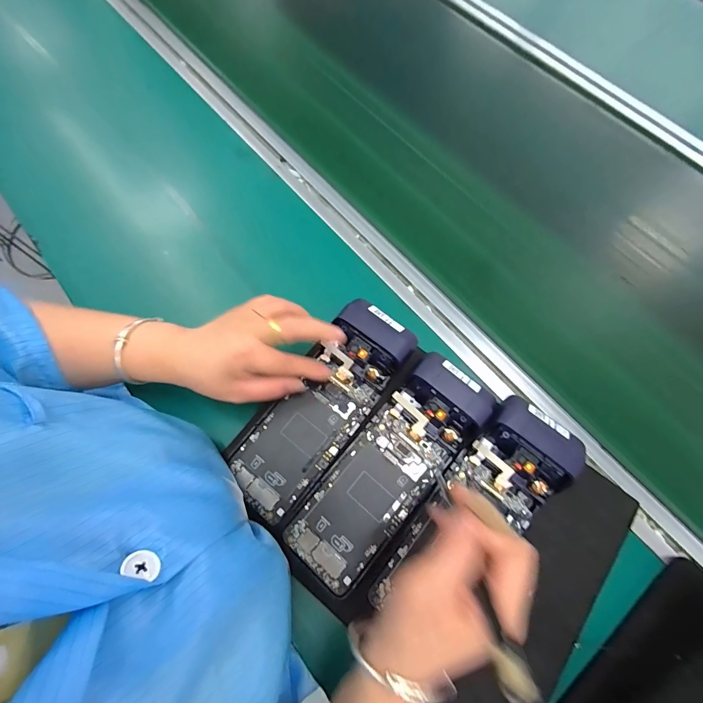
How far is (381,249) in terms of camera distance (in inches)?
17.70

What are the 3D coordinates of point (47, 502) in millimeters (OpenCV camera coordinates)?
(-163, 81, 190)

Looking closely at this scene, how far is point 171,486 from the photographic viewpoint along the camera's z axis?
24.2 centimetres

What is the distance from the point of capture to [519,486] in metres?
0.318

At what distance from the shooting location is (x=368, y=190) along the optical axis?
56.4 cm

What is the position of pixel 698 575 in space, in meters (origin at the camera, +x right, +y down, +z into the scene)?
(0.298, 0.192, 0.304)

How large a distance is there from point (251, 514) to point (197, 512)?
0.092 m

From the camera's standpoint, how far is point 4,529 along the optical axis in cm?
17.0

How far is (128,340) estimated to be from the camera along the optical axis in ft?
0.984

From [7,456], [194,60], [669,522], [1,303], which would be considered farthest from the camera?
[194,60]

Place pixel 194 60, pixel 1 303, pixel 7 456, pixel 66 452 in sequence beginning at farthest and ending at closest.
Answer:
pixel 194 60 → pixel 1 303 → pixel 66 452 → pixel 7 456

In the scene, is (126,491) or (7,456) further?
(126,491)

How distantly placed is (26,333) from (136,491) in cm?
16.9

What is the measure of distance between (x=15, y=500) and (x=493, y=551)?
0.264 meters

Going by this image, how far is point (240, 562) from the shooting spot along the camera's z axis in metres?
0.230

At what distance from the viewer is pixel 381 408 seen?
0.353 m

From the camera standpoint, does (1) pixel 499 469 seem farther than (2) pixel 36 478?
Yes

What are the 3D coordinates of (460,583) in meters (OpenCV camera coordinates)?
(0.062, 0.133, 0.204)

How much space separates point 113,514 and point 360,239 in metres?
0.378

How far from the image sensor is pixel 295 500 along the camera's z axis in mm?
329

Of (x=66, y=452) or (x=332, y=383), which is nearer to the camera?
(x=66, y=452)

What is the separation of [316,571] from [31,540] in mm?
211

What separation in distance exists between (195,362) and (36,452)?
0.115 m
